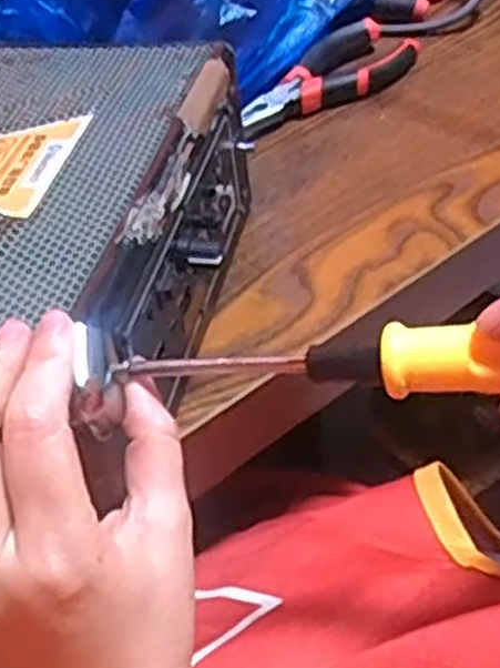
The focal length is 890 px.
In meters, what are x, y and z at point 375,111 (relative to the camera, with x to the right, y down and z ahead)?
(0.074, -0.130, 0.512)

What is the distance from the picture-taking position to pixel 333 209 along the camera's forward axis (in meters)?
0.451

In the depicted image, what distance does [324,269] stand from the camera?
41.5 centimetres

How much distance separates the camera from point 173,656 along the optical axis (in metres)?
0.260

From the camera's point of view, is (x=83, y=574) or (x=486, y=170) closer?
(x=83, y=574)

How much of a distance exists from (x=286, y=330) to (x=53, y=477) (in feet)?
0.590

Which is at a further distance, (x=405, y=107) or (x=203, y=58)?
(x=405, y=107)

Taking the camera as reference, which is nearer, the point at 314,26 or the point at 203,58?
the point at 203,58

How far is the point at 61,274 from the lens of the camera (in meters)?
0.287

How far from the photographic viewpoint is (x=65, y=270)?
0.942 ft

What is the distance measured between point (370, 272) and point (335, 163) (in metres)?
0.093

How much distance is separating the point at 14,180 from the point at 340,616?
19.5 centimetres

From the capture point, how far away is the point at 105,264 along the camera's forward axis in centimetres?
28.9

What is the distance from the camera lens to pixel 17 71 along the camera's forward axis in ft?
1.303

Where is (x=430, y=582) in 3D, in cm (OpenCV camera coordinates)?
(6.3, 8.6, 32.0)

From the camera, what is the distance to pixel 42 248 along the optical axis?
0.297 metres

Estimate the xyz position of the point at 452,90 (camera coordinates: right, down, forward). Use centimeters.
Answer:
(12.1, -14.4, 51.6)

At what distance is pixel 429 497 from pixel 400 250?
11.9 cm

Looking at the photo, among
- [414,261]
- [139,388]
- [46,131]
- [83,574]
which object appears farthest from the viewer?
[414,261]

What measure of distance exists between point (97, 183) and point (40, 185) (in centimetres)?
2.2

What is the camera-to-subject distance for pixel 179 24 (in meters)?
0.448

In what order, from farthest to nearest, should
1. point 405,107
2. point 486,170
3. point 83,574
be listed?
point 405,107, point 486,170, point 83,574

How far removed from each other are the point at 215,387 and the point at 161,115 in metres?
0.114
